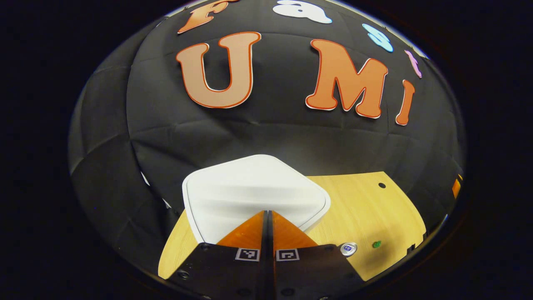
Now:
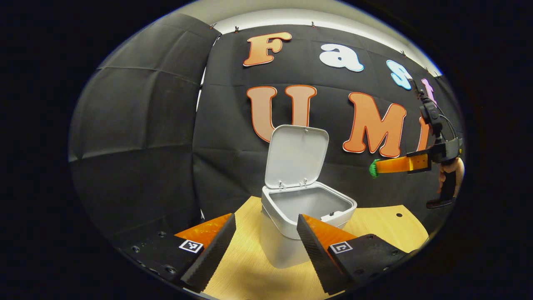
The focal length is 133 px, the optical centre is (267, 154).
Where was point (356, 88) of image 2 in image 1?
[322, 37]
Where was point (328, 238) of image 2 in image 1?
on the gripper
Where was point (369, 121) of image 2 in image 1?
[340, 72]
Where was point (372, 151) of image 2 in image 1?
[346, 108]
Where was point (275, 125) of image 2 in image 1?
[210, 84]
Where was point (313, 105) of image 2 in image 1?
[257, 52]
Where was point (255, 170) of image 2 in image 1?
[201, 143]
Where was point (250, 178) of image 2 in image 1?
[198, 154]
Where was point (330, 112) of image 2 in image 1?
[284, 60]
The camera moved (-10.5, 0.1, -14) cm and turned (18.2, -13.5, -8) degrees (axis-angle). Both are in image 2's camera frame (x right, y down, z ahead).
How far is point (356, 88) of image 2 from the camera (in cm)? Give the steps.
Match in image 1: (322, 37)
Lens distortion: too large to triangulate
Depth by eye ≈ 46.4 cm
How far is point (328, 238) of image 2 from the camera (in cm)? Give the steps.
Match in image 1: it moves with the camera, so can't triangulate
Depth by eye ≈ 8.1 cm
